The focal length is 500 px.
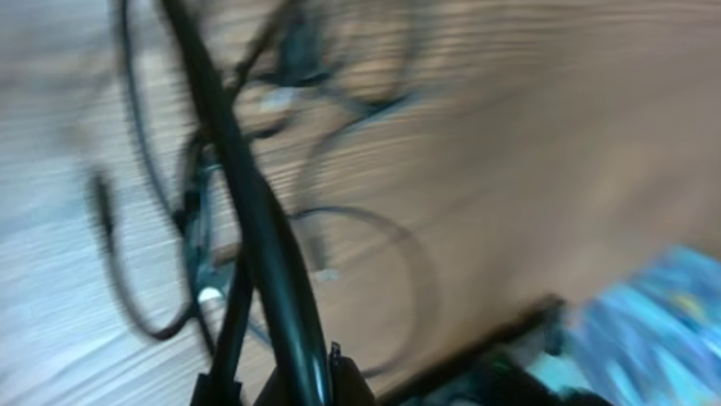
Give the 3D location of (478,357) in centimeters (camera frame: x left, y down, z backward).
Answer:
(-12.8, 16.9, -55.2)

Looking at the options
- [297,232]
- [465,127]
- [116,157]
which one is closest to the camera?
[116,157]

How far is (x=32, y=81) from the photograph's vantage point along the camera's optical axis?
8.32 inches

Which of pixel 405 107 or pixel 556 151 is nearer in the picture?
pixel 405 107

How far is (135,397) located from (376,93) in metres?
0.26

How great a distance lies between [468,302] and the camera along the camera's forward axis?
1.725 feet

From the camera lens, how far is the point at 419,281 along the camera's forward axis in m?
0.46

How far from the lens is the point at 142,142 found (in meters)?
0.25

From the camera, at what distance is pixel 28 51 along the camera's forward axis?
20.6cm

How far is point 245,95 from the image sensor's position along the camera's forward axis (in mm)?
277

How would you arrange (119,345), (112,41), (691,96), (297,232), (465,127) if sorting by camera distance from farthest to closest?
(691,96) > (465,127) > (297,232) > (119,345) > (112,41)

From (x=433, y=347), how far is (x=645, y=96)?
0.36 m

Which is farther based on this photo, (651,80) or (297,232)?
(651,80)

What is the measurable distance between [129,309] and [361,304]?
193 millimetres

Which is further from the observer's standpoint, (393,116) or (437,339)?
(437,339)

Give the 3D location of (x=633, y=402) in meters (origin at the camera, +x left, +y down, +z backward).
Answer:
(-0.580, 0.426, -1.096)

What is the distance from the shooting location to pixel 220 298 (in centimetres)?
32.6

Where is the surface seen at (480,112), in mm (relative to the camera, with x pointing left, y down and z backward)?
(-96, -73, -408)

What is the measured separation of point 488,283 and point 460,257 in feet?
0.24

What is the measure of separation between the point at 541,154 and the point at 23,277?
1.428 feet

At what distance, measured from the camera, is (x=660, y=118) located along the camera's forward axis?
24.07 inches

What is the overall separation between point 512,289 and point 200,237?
1.283ft

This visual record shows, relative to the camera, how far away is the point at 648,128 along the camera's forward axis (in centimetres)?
60.4
